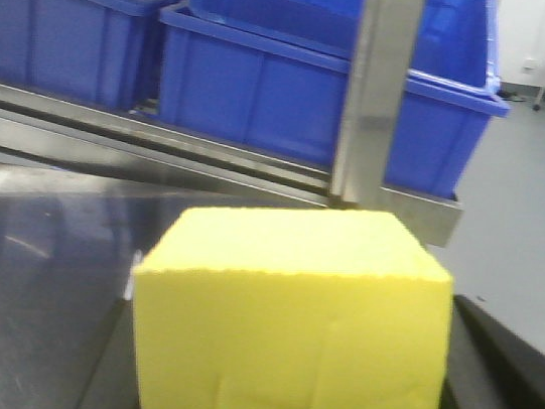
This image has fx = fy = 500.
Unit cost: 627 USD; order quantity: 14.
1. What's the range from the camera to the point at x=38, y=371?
The camera is 36.7 cm from the point at x=38, y=371.
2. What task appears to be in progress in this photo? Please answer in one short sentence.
A yellow block appears to be held or handled close to the camera above a metallic surface.
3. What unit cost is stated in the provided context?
627 USD
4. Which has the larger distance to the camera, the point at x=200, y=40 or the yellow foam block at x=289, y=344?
The point at x=200, y=40 is farther.
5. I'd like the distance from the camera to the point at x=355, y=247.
About 8.7 cm from the camera.
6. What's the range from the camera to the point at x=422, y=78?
64.0 cm or so.
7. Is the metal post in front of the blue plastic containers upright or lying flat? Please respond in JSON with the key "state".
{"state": "upright"}
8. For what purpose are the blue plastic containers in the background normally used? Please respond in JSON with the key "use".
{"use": "storing and transporting items"}
